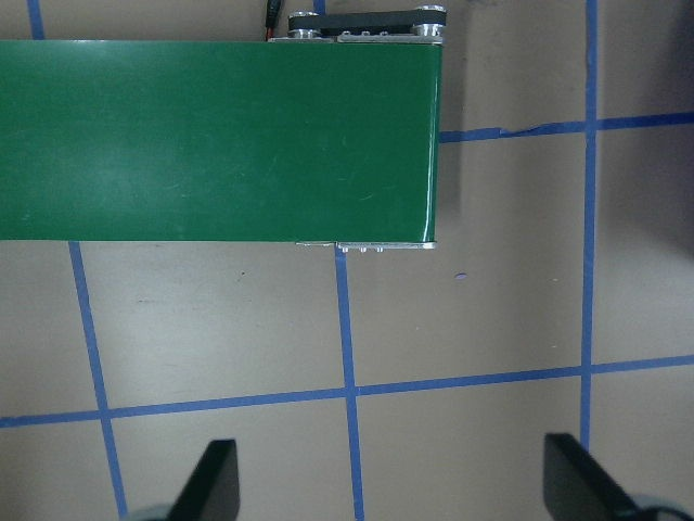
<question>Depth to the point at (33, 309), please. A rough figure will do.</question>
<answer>47 centimeters</answer>
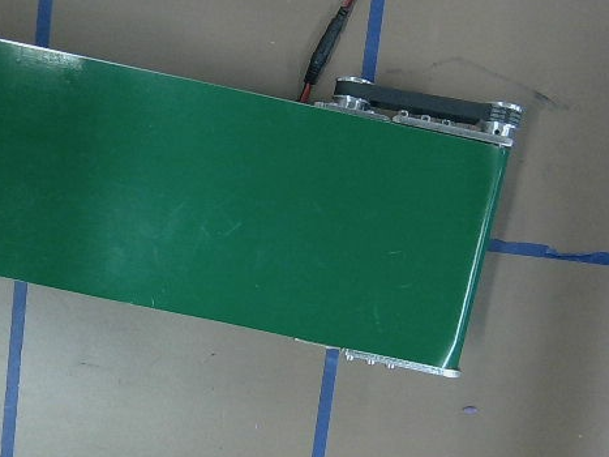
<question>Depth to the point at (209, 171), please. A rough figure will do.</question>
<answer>39 centimeters</answer>
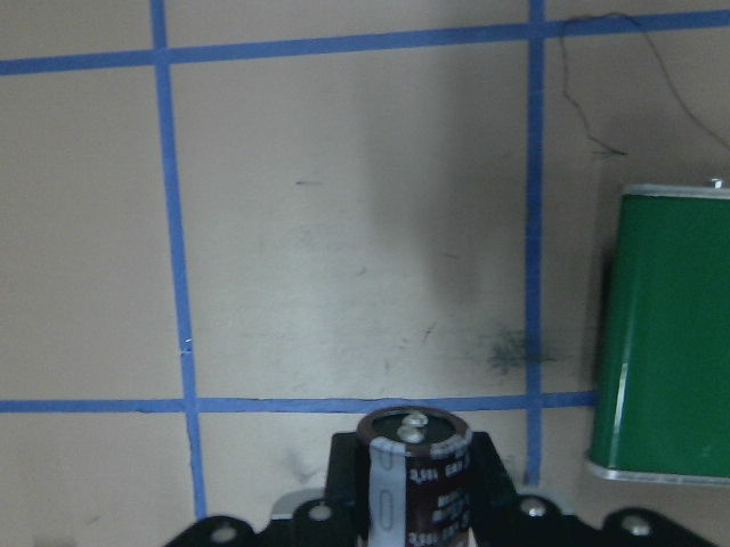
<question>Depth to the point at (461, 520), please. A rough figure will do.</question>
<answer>14 centimeters</answer>
